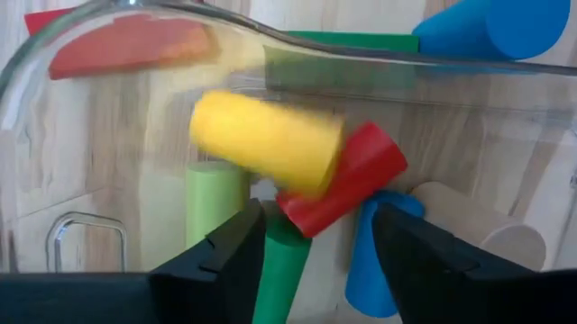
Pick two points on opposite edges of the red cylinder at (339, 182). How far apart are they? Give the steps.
Physical span ≈ 5.6 cm
Edge pixels: (292, 221), (392, 139)
Apparent span = √((392 − 292)² + (221 − 139)²) = 129 px
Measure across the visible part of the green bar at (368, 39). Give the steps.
Physical span ≈ 6.4 cm
Edge pixels: (287, 33), (419, 44)
Apparent span = √((419 − 287)² + (44 − 33)²) = 132 px
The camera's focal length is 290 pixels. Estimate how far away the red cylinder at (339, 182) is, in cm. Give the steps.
Depth = focal length × physical span / apparent span = 290 × 5.6 / 129 = 12.6 cm
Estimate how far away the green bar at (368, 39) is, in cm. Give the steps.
Depth = focal length × physical span / apparent span = 290 × 6.4 / 132 = 14.1 cm
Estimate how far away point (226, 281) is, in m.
0.06
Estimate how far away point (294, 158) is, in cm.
11.5
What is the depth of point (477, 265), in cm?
6.0
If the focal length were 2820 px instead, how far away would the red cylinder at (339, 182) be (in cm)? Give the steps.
Depth = focal length × physical span / apparent span = 2820 × 5.6 / 129 = 122.4 cm
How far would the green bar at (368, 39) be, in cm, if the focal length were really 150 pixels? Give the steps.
Depth = focal length × physical span / apparent span = 150 × 6.4 / 132 = 7.3 cm
